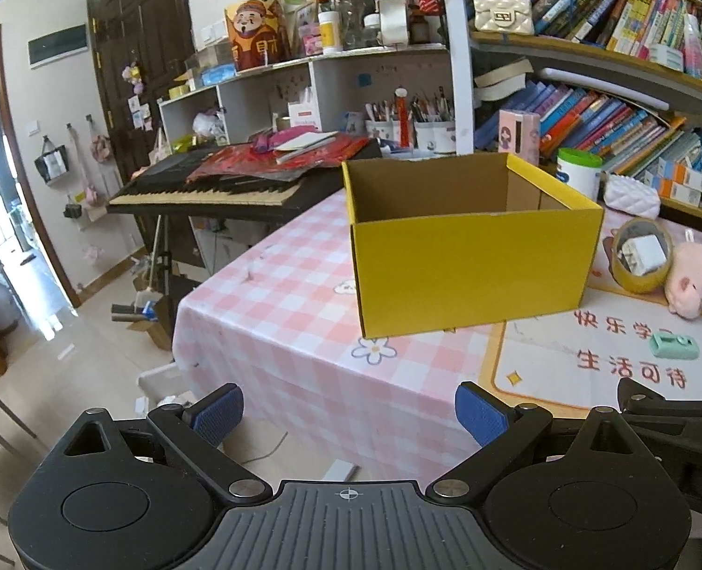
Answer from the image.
When point (143, 553) and the open yellow cardboard box at pixel (471, 260) are compared by camera distance, the farther is the open yellow cardboard box at pixel (471, 260).
The nearer to the camera, of the keyboard at pixel (200, 195) and point (370, 281), is point (370, 281).
In terms of distance to the camera, between point (544, 344) and point (145, 383) the larger belongs to point (145, 383).
Looking at the tape roll at pixel (641, 284) and point (236, 94), what sits nearer the lens is the tape roll at pixel (641, 284).
Between point (634, 204) and point (476, 360), the nearer to the camera turns out to be point (476, 360).
